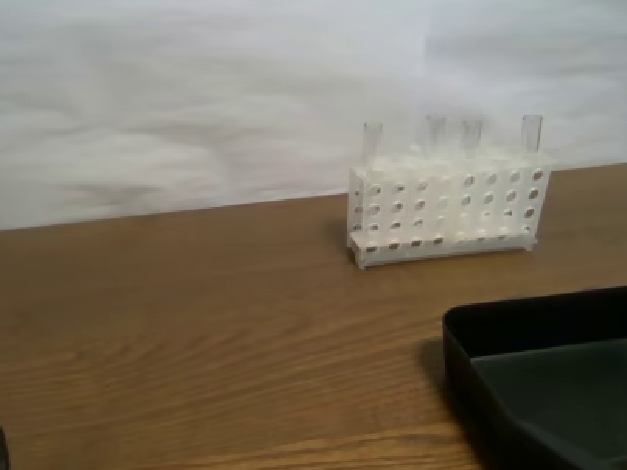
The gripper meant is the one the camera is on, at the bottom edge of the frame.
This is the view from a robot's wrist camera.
Measured only along the gripper's pointing direction, how far away from the fingertips is the white perforated rack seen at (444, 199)? Roughly is fine.
about 382mm
Is the white perforated rack on the left or right of the gripper as seen in the photo?
right
